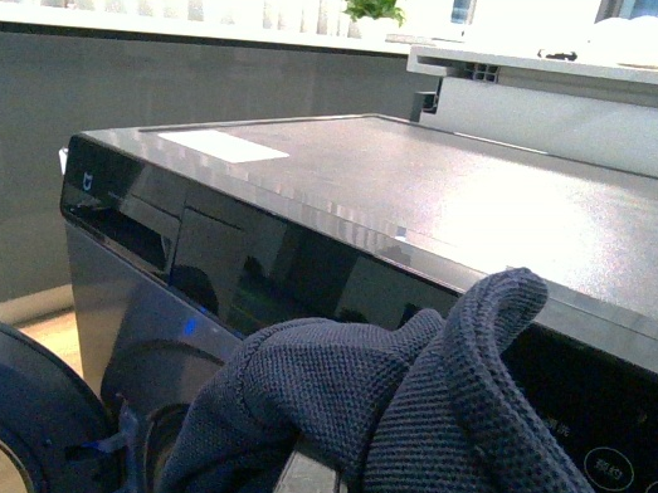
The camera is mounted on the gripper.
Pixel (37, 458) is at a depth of 50 centimetres.
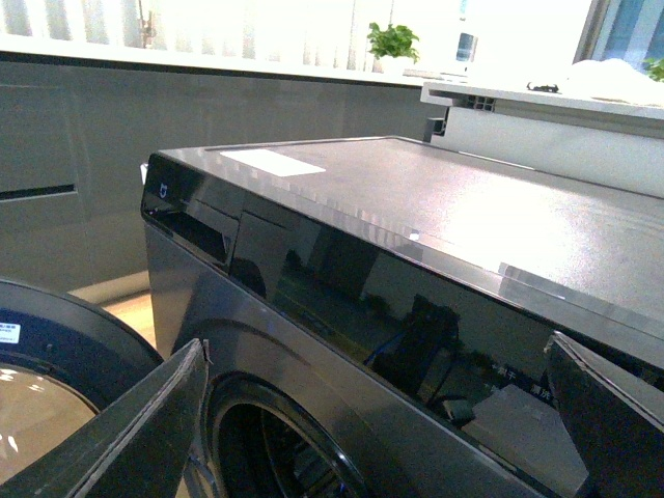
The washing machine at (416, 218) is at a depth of 37 centimetres.
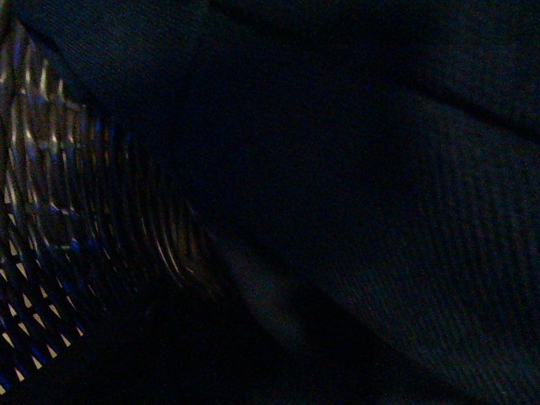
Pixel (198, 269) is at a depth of 18 centimetres.
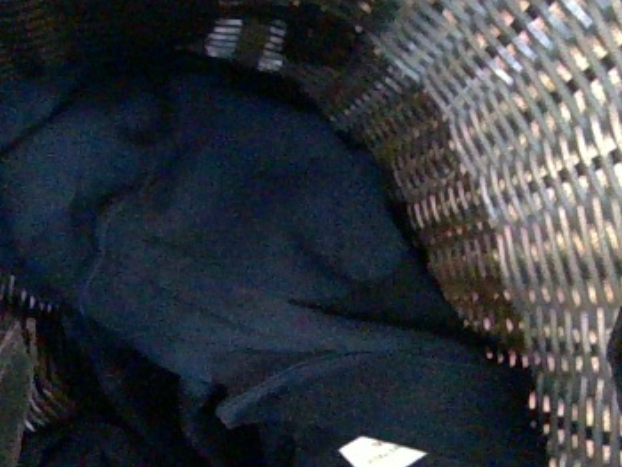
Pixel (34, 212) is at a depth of 36 centimetres.
